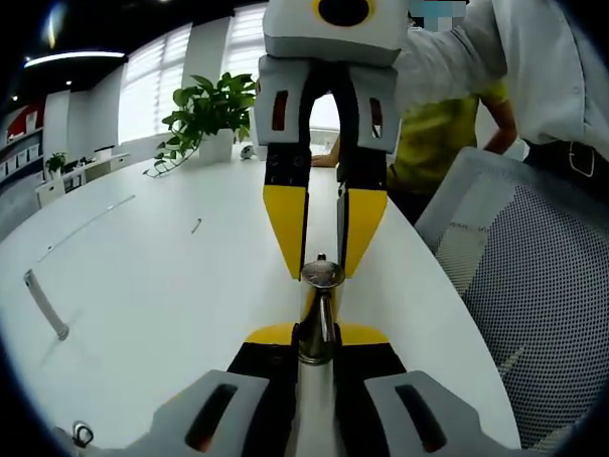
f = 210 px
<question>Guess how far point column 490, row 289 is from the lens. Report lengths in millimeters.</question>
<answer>157</answer>
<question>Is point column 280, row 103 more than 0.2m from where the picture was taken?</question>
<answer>no</answer>
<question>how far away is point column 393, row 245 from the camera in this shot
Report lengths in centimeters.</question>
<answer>24.5</answer>
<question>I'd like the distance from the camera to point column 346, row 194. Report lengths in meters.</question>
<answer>0.101</answer>
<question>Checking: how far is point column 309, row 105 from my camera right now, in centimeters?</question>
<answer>10.6</answer>
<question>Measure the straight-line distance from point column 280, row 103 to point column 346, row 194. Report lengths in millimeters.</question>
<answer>60</answer>
